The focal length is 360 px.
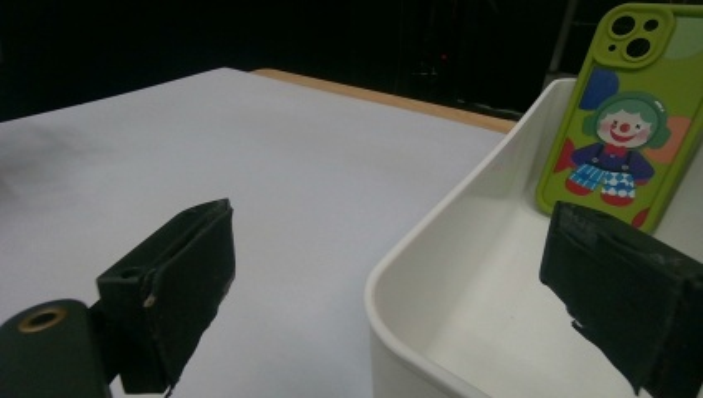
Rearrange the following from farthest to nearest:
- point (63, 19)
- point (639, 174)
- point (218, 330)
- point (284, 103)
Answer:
point (63, 19) → point (284, 103) → point (639, 174) → point (218, 330)

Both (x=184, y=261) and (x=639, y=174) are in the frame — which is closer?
(x=184, y=261)

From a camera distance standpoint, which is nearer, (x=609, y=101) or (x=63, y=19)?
(x=609, y=101)

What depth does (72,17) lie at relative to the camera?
894mm

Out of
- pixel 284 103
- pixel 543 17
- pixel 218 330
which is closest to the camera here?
pixel 218 330

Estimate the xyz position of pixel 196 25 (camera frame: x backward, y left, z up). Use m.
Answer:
(-1.229, 0.530, 0.592)

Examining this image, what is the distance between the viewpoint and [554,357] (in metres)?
0.182

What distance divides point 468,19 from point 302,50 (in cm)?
72.4

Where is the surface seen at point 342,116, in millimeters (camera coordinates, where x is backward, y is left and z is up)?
(-465, 11, 105)

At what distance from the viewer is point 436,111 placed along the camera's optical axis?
0.530 metres

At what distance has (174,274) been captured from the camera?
6.6cm

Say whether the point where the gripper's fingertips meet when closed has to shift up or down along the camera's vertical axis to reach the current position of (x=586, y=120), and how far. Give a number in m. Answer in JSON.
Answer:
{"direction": "up", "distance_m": 0.063}

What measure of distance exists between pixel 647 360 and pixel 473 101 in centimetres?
233.9

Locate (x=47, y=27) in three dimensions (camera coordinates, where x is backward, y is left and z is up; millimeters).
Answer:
(-850, 720, 405)

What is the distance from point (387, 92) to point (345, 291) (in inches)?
59.99

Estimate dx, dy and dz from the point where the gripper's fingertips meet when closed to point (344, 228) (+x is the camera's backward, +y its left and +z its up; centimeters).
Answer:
(-16.3, 1.4, -1.6)

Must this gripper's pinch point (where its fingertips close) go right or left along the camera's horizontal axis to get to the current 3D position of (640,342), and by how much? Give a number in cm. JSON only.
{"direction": "right", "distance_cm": 4.5}

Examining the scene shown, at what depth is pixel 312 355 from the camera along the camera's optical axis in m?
0.187

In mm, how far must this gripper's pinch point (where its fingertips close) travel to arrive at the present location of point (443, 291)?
82

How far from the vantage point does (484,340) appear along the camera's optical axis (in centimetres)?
19.1

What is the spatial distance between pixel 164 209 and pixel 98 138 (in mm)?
197

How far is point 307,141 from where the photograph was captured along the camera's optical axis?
0.402 meters

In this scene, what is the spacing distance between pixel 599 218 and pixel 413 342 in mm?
107

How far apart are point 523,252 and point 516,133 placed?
0.094 meters

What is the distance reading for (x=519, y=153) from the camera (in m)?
0.224

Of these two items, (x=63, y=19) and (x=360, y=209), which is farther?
(x=63, y=19)

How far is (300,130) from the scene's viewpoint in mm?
429
